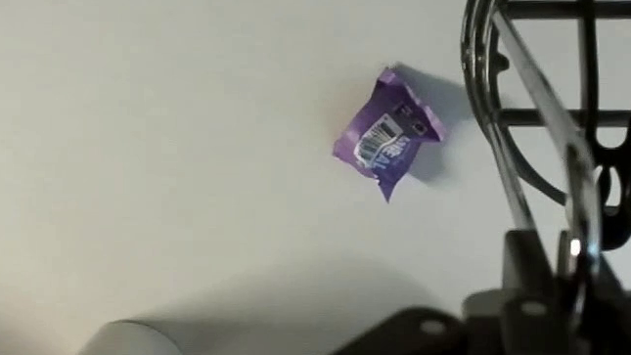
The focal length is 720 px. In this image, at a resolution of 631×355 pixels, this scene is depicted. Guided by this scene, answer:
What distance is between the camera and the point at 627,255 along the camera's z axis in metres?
0.402

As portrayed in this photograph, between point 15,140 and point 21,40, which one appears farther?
point 15,140

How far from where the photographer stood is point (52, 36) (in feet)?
1.373

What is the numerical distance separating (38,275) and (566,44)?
0.363m

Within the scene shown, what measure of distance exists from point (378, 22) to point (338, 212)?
0.383 feet

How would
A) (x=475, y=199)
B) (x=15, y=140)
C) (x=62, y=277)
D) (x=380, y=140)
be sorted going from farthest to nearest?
(x=62, y=277)
(x=15, y=140)
(x=475, y=199)
(x=380, y=140)

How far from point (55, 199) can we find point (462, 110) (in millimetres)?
256

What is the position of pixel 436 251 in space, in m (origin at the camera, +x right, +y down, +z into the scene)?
(0.074, 0.045, 0.428)

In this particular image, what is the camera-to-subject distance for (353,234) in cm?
43.5

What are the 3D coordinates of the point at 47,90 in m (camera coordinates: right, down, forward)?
(-0.149, -0.049, 0.434)

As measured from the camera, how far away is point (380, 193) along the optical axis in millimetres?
418

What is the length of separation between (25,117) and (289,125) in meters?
0.155

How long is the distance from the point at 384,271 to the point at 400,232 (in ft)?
0.099

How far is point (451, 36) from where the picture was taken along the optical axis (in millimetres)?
369

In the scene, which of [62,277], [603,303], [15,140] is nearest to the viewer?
[603,303]

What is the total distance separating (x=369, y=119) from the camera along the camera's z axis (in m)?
0.377

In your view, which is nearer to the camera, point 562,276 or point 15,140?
point 562,276

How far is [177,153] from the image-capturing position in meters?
0.435

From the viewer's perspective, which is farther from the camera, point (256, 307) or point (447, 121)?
point (256, 307)

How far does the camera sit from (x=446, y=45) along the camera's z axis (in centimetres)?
37.2

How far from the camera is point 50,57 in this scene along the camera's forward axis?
0.424 metres

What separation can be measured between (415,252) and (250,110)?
0.420ft

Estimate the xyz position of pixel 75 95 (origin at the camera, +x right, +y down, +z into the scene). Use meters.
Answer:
(-0.133, -0.046, 0.431)
